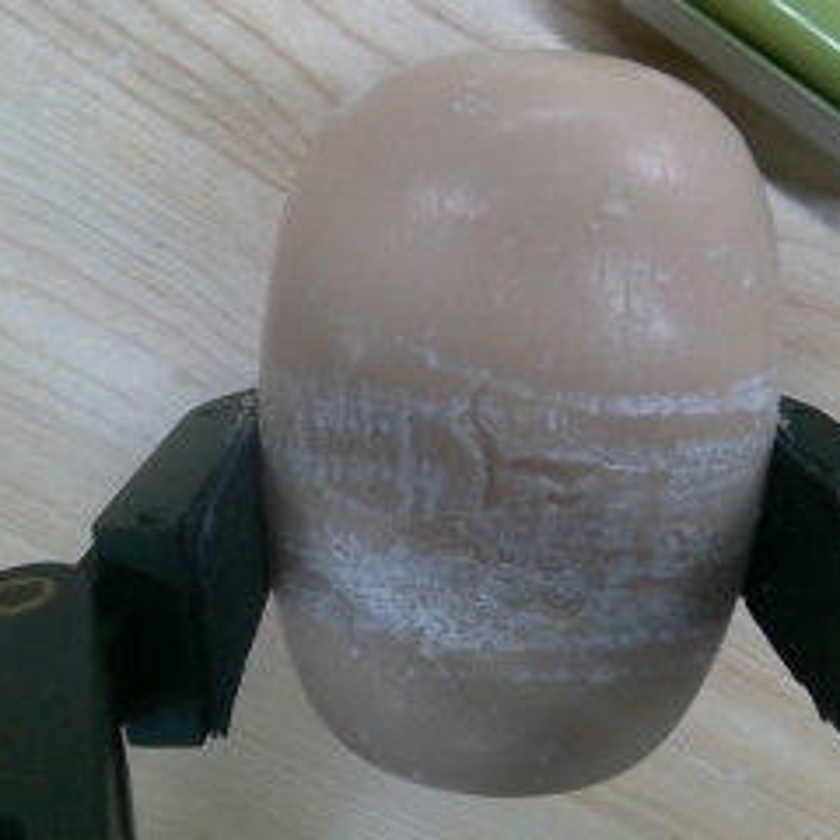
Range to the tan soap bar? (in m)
0.068
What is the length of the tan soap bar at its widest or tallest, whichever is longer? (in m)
0.076
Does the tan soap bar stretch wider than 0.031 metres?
Yes.
